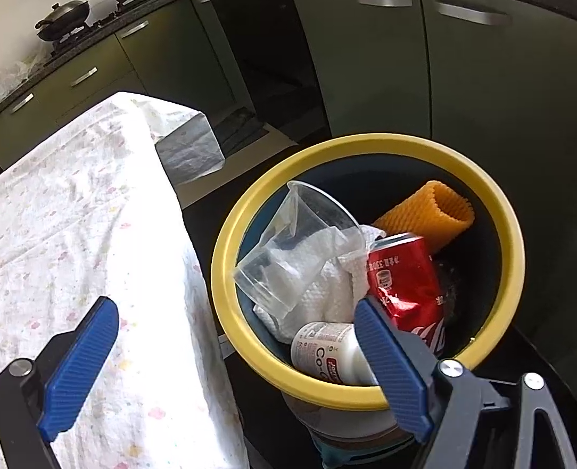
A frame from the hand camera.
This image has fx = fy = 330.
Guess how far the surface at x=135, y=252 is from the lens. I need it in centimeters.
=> 20.7 cm.
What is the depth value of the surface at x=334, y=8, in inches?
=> 22.8 in.
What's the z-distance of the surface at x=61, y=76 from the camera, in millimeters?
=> 1101 mm.
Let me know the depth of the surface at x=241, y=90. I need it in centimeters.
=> 146.6 cm.
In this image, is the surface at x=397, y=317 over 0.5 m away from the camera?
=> No.
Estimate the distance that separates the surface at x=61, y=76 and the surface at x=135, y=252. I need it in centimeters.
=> 147.5 cm.
